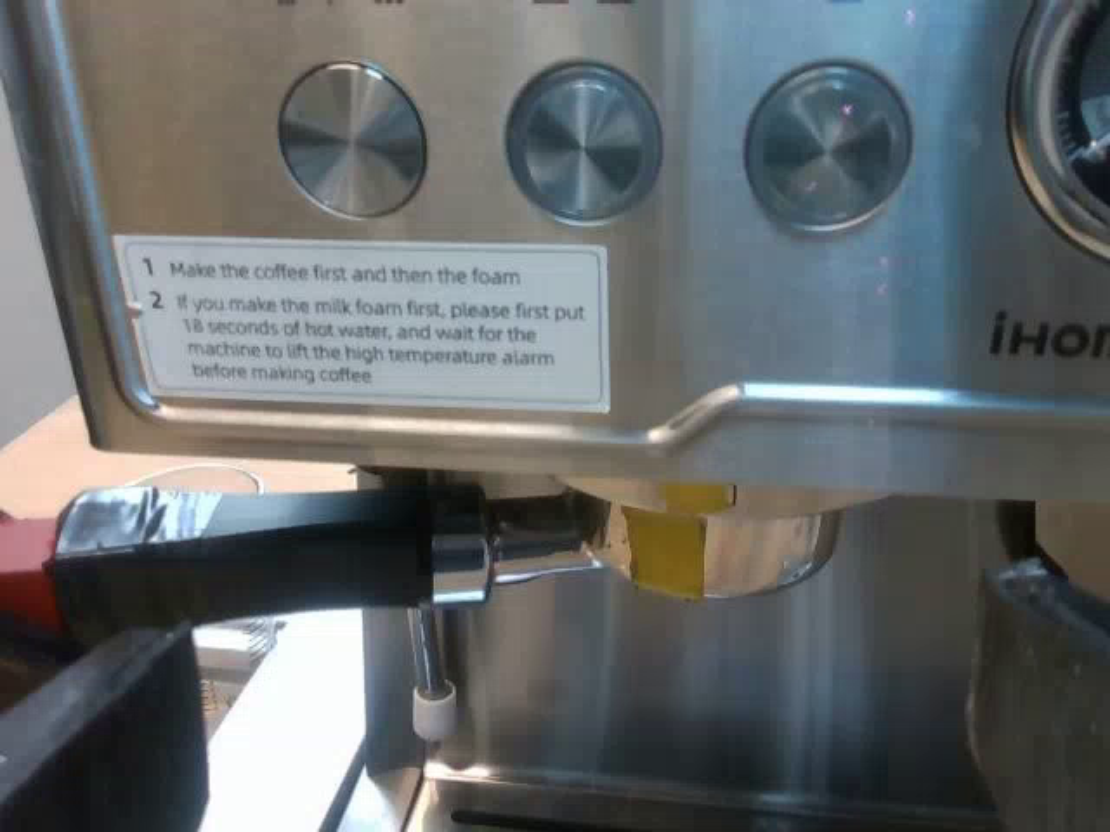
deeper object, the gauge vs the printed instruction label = the printed instruction label
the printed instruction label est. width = 0.025 m
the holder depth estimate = 0.207 m
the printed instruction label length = 0.070 m
